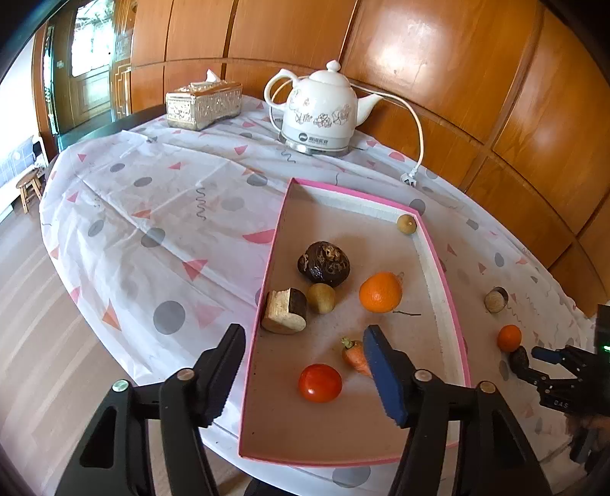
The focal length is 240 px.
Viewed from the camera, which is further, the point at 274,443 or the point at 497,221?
the point at 497,221

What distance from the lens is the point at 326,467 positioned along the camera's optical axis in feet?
0.30

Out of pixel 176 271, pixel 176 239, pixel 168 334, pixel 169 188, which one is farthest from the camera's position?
pixel 169 188

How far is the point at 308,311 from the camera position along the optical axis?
19.9 cm

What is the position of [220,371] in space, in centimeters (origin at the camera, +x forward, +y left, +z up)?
(7.2, 3.0, -4.4)

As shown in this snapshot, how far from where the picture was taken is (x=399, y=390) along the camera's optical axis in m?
0.06

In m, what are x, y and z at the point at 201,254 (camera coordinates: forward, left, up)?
(0.219, 0.103, -0.005)

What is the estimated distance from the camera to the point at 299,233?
0.869 feet

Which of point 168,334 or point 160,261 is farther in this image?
point 160,261

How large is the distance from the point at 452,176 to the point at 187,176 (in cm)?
54.7

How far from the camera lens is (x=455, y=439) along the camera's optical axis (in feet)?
0.40

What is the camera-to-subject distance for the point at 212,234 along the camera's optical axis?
0.24m

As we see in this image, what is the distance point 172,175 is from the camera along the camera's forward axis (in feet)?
1.02

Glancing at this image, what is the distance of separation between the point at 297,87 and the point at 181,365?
469 millimetres

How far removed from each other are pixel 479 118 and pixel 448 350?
482 mm

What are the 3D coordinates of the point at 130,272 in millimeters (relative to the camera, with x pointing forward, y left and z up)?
(185, 172, -21)

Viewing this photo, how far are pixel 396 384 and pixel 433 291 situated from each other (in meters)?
0.21

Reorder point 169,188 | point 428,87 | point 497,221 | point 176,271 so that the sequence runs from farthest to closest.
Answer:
point 497,221 → point 428,87 → point 169,188 → point 176,271

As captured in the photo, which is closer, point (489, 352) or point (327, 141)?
point (489, 352)

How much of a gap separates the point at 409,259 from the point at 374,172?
183 millimetres

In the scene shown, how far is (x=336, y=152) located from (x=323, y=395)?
1.413 ft

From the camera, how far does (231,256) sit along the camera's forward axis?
0.23 m

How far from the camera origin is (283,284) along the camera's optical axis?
0.701 ft
